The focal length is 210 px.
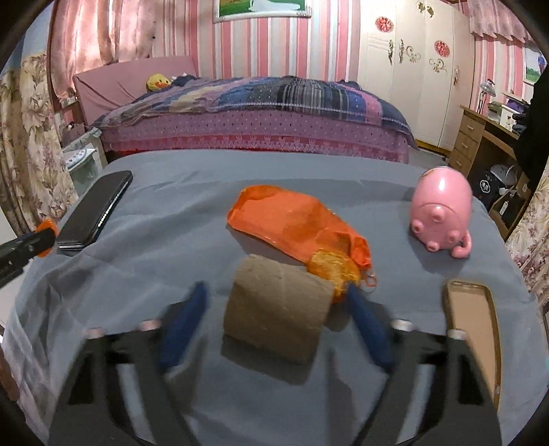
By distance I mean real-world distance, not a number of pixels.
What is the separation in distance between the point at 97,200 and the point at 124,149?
1360mm

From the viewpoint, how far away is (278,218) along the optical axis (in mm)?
191

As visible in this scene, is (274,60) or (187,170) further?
(274,60)

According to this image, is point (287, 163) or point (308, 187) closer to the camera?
point (308, 187)

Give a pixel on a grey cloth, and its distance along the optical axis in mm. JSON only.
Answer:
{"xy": [171, 192], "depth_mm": 238}

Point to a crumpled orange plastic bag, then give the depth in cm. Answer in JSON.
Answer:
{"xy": [291, 219], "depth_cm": 19.0}

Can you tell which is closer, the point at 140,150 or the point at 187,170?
the point at 187,170

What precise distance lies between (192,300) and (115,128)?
160.4cm

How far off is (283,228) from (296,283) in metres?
0.078

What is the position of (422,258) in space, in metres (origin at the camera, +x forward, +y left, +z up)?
(0.171, -0.147, -0.034)

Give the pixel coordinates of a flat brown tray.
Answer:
(473,329)

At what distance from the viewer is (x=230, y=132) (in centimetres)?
102.5

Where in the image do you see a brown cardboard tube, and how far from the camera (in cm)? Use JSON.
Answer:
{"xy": [278, 308], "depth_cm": 10.6}

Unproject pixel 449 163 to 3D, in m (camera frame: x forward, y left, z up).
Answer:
(1.597, -1.842, 0.652)

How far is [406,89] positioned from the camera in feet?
5.403

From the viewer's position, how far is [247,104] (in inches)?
36.45

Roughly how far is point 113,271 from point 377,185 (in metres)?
0.312

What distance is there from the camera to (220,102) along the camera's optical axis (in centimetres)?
95.1

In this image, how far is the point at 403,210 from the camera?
22.5 cm

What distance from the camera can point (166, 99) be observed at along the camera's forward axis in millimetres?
1069

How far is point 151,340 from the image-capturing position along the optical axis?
6.6 centimetres

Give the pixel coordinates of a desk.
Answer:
(480, 144)

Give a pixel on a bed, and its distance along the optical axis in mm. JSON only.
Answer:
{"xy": [257, 120], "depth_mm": 967}
